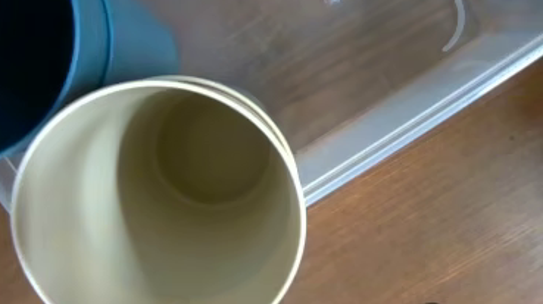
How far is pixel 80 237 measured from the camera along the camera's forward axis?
0.607ft

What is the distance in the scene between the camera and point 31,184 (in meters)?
0.157

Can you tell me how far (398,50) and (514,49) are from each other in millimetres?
95

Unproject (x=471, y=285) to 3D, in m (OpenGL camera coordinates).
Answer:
(0.156, -0.105, -0.359)

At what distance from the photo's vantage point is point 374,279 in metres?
0.363

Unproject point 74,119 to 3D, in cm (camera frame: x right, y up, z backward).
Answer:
(-6.2, 1.0, -15.7)

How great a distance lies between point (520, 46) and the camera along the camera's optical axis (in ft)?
0.843

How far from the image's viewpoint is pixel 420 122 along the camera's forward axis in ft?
0.835

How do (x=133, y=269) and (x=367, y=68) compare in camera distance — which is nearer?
(x=133, y=269)

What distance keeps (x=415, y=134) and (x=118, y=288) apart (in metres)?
0.161

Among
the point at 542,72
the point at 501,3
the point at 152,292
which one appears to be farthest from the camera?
the point at 542,72

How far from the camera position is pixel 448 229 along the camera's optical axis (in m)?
0.355

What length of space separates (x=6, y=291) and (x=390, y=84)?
327 millimetres

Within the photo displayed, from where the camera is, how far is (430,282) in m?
0.361

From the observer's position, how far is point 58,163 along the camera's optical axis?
170 millimetres

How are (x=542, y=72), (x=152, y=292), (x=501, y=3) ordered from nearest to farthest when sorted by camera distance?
(x=152, y=292) → (x=501, y=3) → (x=542, y=72)

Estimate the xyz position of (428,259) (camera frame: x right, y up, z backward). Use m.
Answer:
(0.122, -0.083, -0.359)

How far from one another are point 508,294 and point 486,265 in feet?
0.101

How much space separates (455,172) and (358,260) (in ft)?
0.327

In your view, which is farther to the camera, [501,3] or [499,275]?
[499,275]

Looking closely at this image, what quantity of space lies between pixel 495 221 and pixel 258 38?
8.85 inches

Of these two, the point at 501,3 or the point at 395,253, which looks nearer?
the point at 501,3

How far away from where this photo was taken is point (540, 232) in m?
0.352
